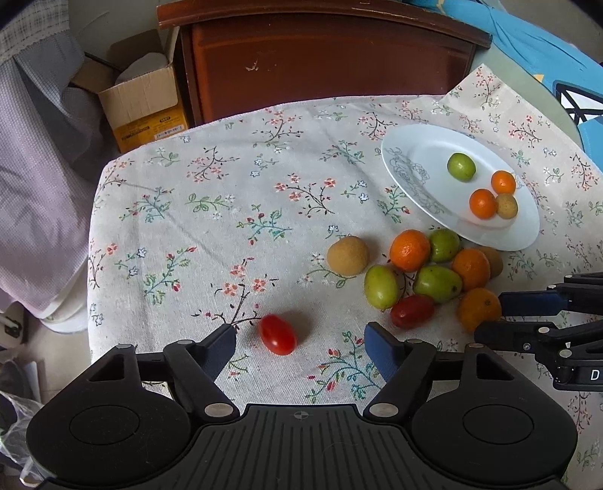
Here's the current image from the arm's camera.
(1) How far does the camera sit from pixel (526,246)?
Solution: 20.9 cm.
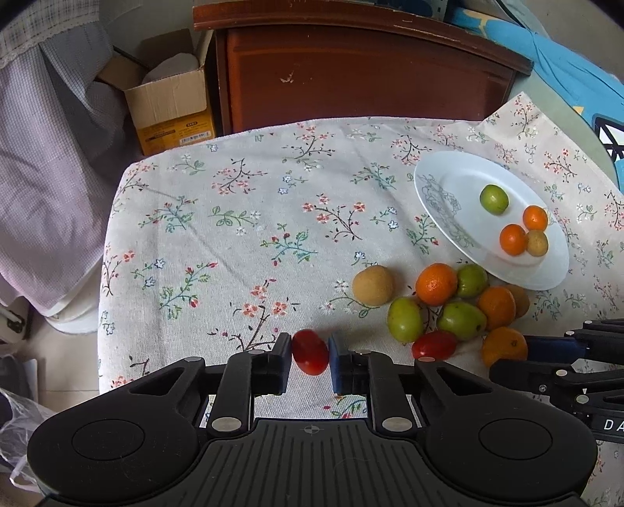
(2) How far does the camera sit from pixel (116,322)?
Solution: 17.0 cm.
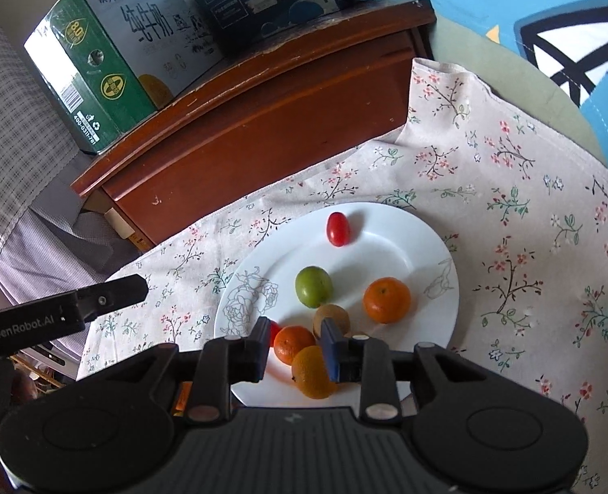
(3) How far does the camera sit from pixel (323,124)?
Solution: 32.6 cm.
